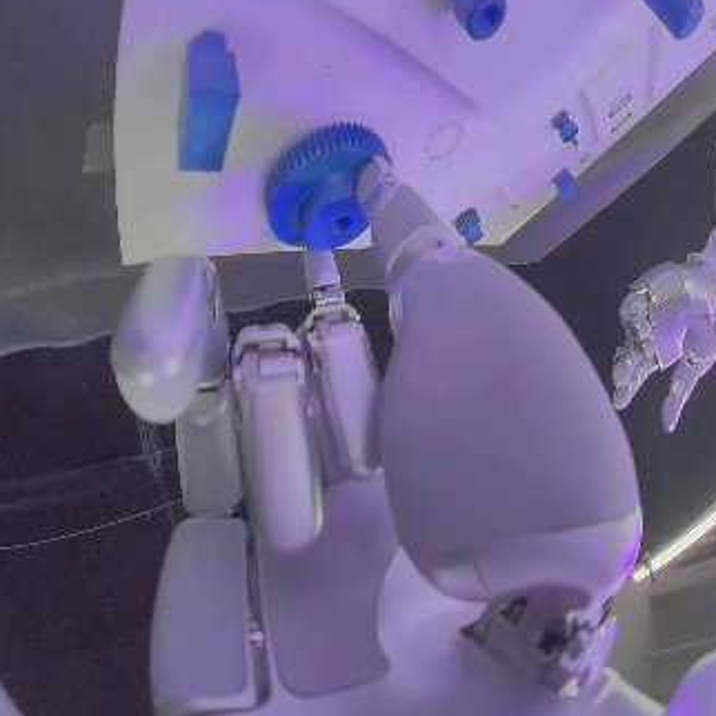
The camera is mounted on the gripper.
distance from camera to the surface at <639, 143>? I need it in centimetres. 23.8
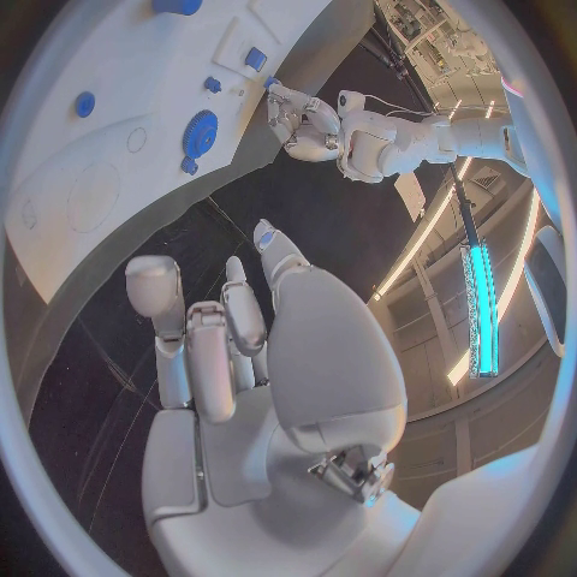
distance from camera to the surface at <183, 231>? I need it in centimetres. 72.8
